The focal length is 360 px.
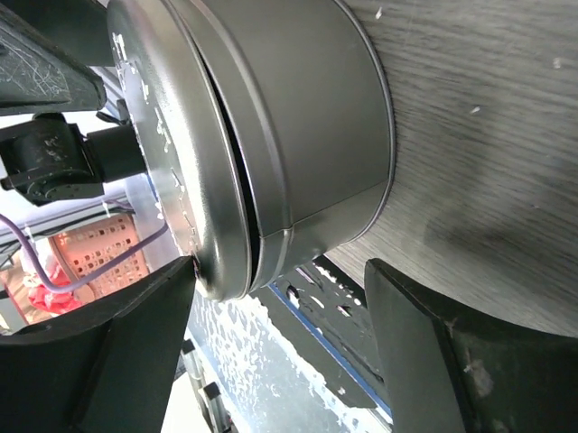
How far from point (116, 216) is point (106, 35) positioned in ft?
2.180

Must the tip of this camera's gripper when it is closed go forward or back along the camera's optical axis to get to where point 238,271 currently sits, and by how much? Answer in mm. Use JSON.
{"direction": "back", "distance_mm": 21}

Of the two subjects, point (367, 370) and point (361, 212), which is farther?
point (367, 370)

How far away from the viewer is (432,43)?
0.113 m

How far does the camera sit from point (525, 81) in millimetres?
96

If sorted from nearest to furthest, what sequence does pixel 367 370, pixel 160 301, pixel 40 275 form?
pixel 160 301 → pixel 367 370 → pixel 40 275

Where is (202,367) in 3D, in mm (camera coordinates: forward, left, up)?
(742, 171, -309)

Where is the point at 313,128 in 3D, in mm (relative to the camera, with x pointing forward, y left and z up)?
(119, -10, 31)

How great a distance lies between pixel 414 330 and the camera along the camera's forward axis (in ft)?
0.293

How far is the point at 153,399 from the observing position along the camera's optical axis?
0.101 m

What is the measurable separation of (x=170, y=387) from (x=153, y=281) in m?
0.037

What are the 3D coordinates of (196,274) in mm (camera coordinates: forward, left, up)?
(147, 36, -22)

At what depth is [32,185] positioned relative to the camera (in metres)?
0.356

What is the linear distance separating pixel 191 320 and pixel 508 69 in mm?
643

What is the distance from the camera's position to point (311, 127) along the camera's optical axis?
0.118m

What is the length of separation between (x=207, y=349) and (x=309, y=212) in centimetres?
56.6

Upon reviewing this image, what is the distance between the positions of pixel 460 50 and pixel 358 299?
0.133 meters

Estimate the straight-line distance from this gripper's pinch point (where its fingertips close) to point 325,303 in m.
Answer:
0.091

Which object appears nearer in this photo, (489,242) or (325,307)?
(489,242)

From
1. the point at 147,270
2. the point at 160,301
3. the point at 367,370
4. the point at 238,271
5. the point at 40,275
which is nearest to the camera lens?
the point at 160,301

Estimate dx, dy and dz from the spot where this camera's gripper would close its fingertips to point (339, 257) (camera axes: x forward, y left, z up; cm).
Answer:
(5.0, -3.3, -0.3)

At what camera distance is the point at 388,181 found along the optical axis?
14.4cm

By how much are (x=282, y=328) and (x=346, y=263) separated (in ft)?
0.413

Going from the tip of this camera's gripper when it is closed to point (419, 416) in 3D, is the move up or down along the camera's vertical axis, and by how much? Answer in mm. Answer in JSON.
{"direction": "down", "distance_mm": 30}

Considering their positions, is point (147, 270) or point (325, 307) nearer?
point (325, 307)

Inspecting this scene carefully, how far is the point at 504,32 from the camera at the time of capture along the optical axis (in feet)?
0.314

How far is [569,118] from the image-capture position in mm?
91
